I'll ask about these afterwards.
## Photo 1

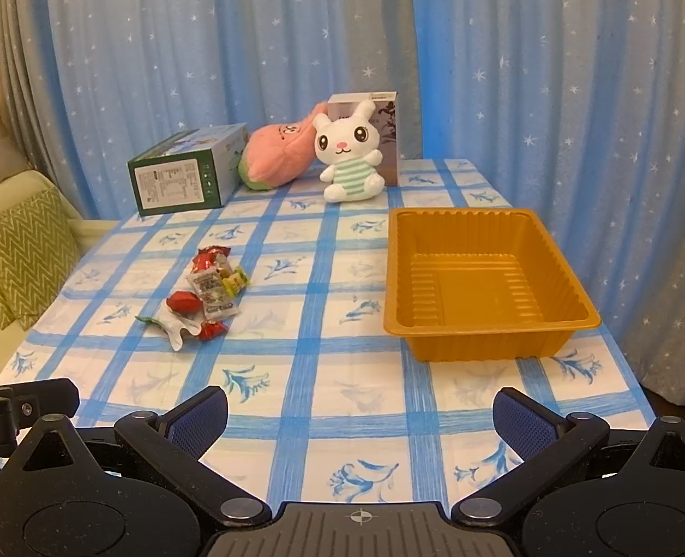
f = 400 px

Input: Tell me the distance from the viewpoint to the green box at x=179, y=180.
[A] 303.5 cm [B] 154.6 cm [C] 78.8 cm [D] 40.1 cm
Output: C
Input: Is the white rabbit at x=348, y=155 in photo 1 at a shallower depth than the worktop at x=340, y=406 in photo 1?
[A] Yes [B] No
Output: B
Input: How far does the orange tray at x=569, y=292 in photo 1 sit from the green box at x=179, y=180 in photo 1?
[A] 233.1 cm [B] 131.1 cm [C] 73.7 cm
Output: C
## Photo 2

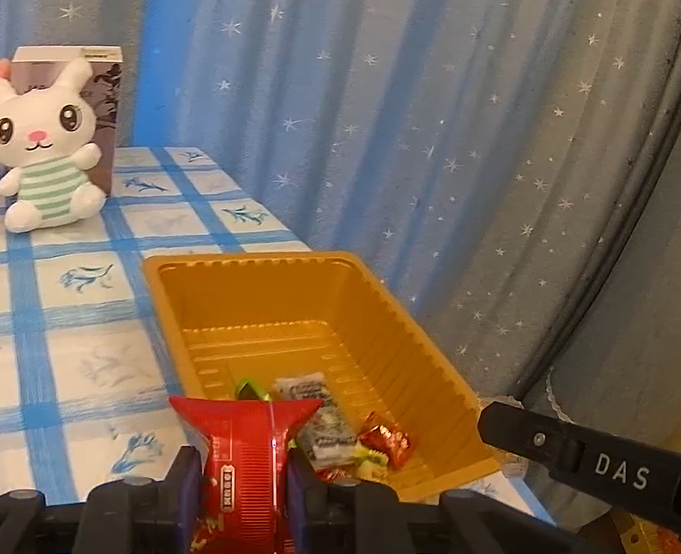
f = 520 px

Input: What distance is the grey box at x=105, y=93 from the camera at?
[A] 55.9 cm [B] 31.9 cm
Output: A
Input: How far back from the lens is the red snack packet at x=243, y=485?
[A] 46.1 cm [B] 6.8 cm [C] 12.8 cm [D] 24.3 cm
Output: C
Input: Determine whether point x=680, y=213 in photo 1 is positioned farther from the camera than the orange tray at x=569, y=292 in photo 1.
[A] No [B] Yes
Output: B
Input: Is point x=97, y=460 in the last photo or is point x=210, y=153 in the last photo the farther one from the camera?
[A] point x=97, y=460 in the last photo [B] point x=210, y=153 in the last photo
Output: B
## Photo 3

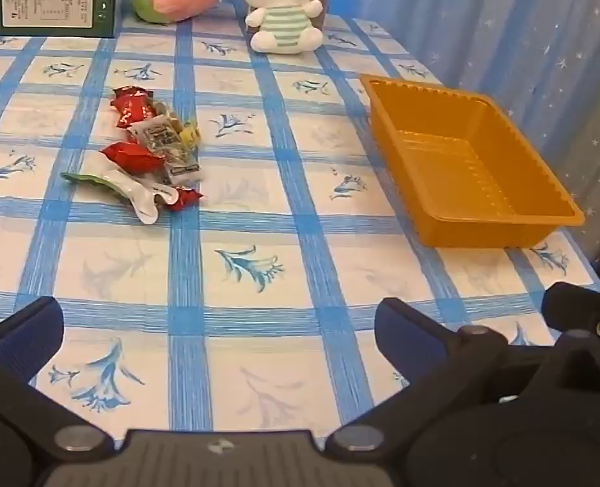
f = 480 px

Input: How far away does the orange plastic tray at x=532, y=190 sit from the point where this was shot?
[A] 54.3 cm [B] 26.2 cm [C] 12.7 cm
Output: A
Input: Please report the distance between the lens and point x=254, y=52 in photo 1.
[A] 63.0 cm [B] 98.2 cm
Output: B
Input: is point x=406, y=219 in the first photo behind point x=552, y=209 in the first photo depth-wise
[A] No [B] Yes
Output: A
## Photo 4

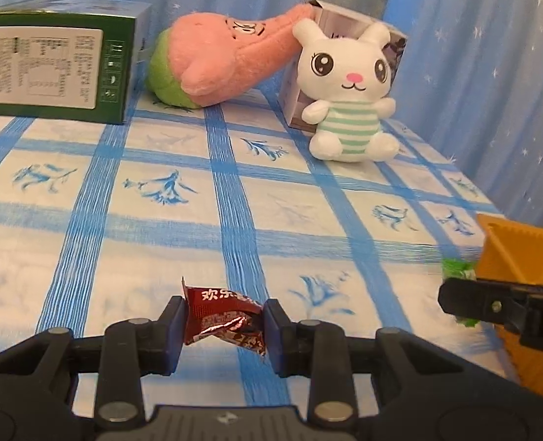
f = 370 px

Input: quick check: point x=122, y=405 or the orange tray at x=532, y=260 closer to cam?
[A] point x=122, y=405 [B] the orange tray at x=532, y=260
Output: A
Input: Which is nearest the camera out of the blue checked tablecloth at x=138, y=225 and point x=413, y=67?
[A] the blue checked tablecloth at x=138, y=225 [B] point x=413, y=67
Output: A
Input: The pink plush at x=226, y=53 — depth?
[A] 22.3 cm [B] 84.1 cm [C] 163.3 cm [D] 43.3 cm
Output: D
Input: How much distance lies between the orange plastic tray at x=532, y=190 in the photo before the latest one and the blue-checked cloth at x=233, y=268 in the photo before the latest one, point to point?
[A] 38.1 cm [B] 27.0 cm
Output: A
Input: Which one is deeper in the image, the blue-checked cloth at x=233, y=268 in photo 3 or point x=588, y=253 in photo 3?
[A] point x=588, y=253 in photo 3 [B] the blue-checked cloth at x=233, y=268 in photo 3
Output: A
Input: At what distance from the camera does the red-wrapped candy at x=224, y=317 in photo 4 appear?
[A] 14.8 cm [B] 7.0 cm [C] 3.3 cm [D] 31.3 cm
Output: A
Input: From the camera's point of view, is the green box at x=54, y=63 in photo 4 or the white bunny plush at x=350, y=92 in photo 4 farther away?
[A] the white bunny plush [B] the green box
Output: A
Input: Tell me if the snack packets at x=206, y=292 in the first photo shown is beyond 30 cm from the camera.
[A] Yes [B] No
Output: A
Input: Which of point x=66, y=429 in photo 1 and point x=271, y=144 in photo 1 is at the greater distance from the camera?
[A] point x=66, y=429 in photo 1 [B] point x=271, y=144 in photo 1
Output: B
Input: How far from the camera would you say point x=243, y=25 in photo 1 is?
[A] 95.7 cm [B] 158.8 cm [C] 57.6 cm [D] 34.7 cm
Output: A
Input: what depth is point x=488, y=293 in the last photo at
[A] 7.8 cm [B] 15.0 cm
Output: B
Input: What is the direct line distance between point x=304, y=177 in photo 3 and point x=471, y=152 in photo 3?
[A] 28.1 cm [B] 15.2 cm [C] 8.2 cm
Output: A
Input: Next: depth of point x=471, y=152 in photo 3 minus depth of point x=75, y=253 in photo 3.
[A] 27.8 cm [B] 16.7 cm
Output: A
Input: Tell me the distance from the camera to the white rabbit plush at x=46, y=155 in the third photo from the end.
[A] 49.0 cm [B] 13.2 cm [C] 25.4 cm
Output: A
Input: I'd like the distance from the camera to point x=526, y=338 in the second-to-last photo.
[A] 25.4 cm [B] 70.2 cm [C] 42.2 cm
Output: C
